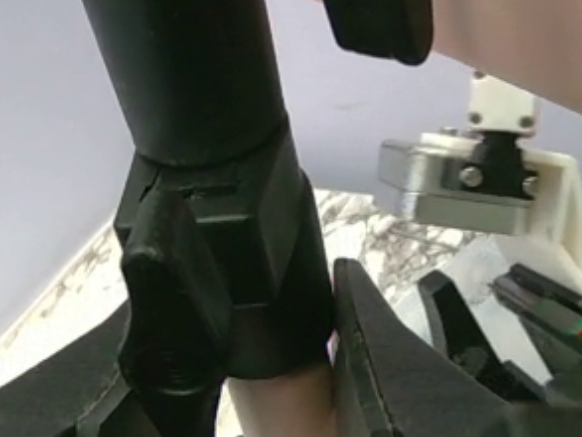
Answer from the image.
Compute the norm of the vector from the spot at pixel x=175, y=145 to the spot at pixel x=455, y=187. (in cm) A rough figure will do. 13 centimeters
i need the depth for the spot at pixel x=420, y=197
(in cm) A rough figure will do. 22 centimeters
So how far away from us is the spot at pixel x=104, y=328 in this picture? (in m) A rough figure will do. 0.11 meters
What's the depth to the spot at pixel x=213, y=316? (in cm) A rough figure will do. 10 centimeters
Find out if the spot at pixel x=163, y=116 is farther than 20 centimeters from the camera No
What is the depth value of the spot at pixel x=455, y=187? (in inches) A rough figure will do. 9 inches
